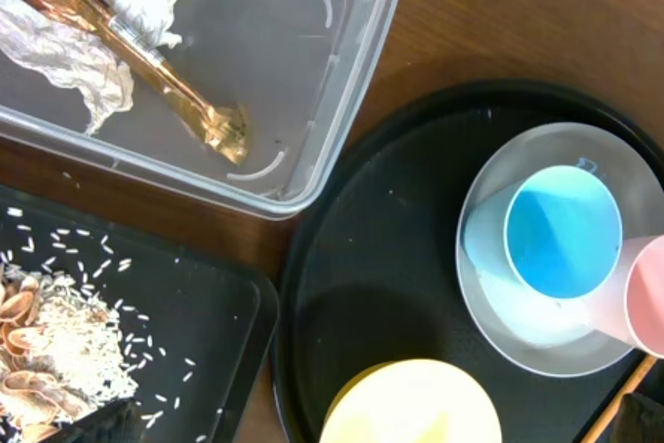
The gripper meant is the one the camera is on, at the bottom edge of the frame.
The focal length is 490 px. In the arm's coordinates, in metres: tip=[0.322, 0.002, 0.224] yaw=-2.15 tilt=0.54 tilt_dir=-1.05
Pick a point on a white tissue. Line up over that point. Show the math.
White tissue: at (55, 49)
Spot straight below the gripper: (288, 308)
Error right in the picture: about -0.134 m
Error up in the picture: about 0.149 m
Picture right, in the arm's axes = (cos(yaw), sin(yaw)) = (cos(-2.15), sin(-2.15)) = (-0.547, -0.837)
Picture up, in the arm's axes = (-sin(yaw), cos(yaw)) = (0.837, -0.547)
Move = error right * picture right + error up * picture up = -0.134 * (-0.547, -0.837) + 0.149 * (0.837, -0.547) = (0.198, 0.031) m
Goal = tip + move = (0.322, 0.002) + (0.198, 0.031) = (0.520, 0.033) m
Length of the move = sqrt(0.198^2 + 0.031^2) = 0.200 m
Lined up before the move (within 0.02 m)? 0.200 >= 0.02, so no
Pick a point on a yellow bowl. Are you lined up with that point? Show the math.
Yellow bowl: at (409, 442)
Spot straight below the gripper: (288, 308)
Error right in the picture: about 0.085 m
Error up in the picture: about -0.097 m
Picture right, in the arm's axes = (cos(yaw), sin(yaw)) = (cos(-2.15), sin(-2.15)) = (-0.547, -0.837)
Picture up, in the arm's axes = (-sin(yaw), cos(yaw)) = (0.837, -0.547)
Move = error right * picture right + error up * picture up = 0.085 * (-0.547, -0.837) + (-0.097) * (0.837, -0.547) = (-0.128, -0.018) m
Goal = tip + move = (0.322, 0.002) + (-0.128, -0.018) = (0.194, -0.016) m
Length of the move = sqrt((-0.128)^2 + (-0.018)^2) = 0.129 m
Lined up (within 0.02 m)? 0.129 >= 0.02, so no
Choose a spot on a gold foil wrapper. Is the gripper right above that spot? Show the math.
Gold foil wrapper: at (81, 5)
Spot straight below the gripper: (288, 308)
Error right in the picture: about -0.111 m
Error up in the picture: about 0.160 m
Picture right, in the arm's axes = (cos(yaw), sin(yaw)) = (cos(-2.15), sin(-2.15)) = (-0.547, -0.837)
Picture up, in the arm's axes = (-sin(yaw), cos(yaw)) = (0.837, -0.547)
Move = error right * picture right + error up * picture up = -0.111 * (-0.547, -0.837) + 0.160 * (0.837, -0.547) = (0.195, 0.005) m
Goal = tip + move = (0.322, 0.002) + (0.195, 0.005) = (0.517, 0.007) m
Length of the move = sqrt(0.195^2 + 0.005^2) = 0.195 m
Lined up (within 0.02 m)? 0.195 >= 0.02, so no
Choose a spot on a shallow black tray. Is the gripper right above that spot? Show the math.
Shallow black tray: at (373, 308)
Spot straight below the gripper: (288, 308)
Error right in the picture: about 0.059 m
Error up in the picture: about -0.002 m
Picture right, in the arm's axes = (cos(yaw), sin(yaw)) = (cos(-2.15), sin(-2.15)) = (-0.547, -0.837)
Picture up, in the arm's axes = (-sin(yaw), cos(yaw)) = (0.837, -0.547)
Move = error right * picture right + error up * picture up = 0.059 * (-0.547, -0.837) + (-0.002) * (0.837, -0.547) = (-0.034, -0.048) m
Goal = tip + move = (0.322, 0.002) + (-0.034, -0.048) = (0.288, -0.046) m
Length of the move = sqrt((-0.034)^2 + (-0.048)^2) = 0.059 m
Lined up (within 0.02 m)? 0.059 >= 0.02, so no
